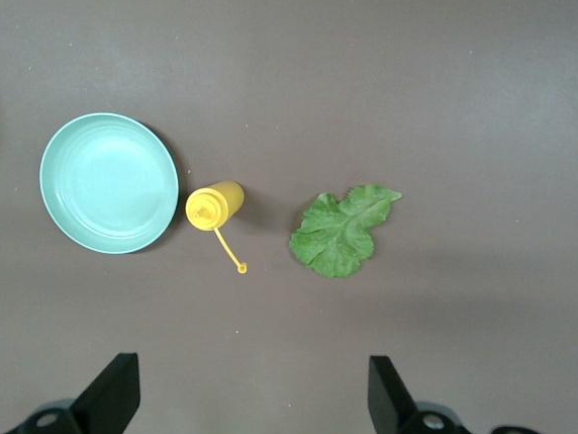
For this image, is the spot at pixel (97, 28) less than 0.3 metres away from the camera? no
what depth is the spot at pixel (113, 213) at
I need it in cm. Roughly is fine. 57
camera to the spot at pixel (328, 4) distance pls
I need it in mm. 519
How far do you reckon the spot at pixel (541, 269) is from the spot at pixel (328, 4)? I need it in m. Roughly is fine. 0.48
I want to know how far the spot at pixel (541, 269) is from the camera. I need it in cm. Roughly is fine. 58
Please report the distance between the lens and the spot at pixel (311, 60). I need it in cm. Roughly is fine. 53
